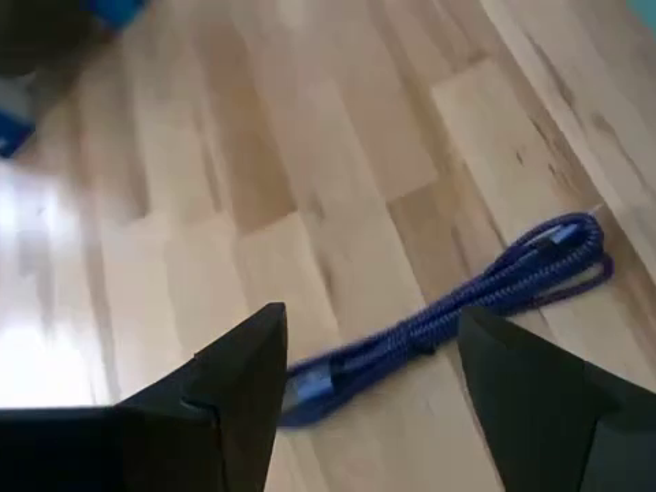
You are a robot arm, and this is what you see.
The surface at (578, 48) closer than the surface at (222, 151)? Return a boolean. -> True
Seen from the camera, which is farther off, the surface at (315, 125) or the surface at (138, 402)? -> The surface at (315, 125).
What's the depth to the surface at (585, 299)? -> 172 mm.
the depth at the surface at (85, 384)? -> 257 mm.
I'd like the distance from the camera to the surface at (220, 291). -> 238 mm.
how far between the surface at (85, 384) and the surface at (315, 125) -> 197 mm.
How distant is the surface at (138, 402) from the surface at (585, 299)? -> 170 mm.
